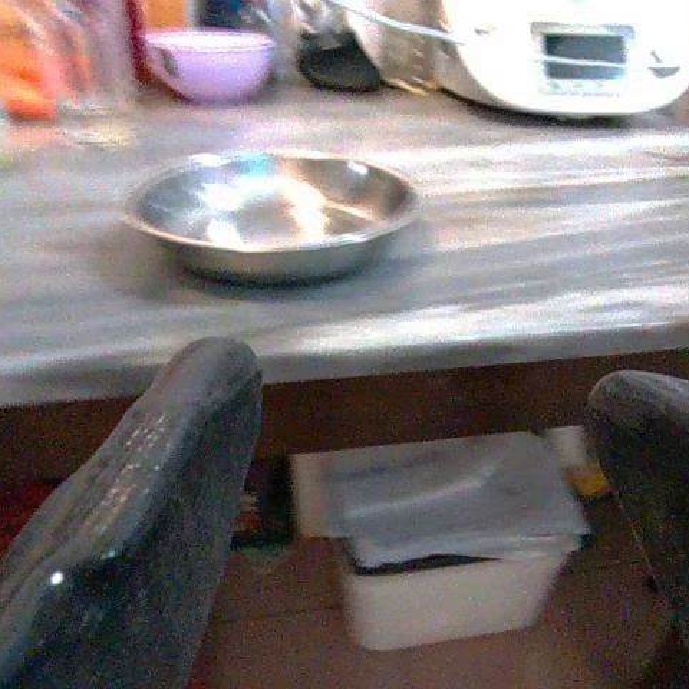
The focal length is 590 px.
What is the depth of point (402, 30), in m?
0.802
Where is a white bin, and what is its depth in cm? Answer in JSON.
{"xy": [438, 538], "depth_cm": 75.0}
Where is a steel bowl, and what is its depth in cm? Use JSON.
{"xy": [272, 214], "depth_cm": 36.0}
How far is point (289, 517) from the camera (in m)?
1.007
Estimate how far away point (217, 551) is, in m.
0.082
